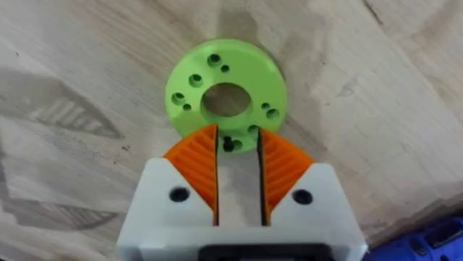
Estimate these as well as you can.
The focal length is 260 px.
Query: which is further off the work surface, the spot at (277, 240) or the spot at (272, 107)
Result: spot at (277, 240)
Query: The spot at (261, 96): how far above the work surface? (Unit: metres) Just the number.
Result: 0.020
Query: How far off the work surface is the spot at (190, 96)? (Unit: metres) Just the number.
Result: 0.019
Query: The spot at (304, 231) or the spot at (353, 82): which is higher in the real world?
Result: spot at (304, 231)
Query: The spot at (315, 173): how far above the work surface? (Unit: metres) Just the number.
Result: 0.112
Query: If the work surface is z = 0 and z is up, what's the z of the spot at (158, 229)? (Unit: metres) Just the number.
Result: 0.137
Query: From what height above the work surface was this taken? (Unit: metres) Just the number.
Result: 0.190
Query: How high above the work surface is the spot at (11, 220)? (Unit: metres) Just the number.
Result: 0.000
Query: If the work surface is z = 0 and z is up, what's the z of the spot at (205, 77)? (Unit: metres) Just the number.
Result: 0.020
